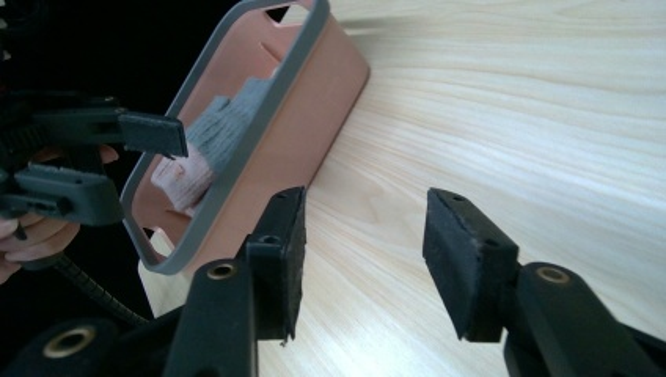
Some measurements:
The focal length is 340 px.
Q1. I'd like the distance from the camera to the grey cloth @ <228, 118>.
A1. approximately 33.3 centimetres

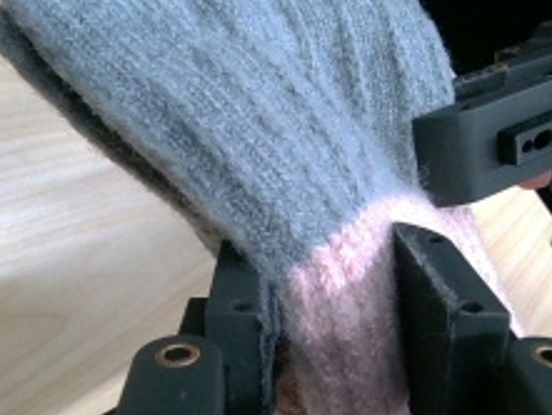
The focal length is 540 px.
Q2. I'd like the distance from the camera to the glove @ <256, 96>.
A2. approximately 9.6 centimetres

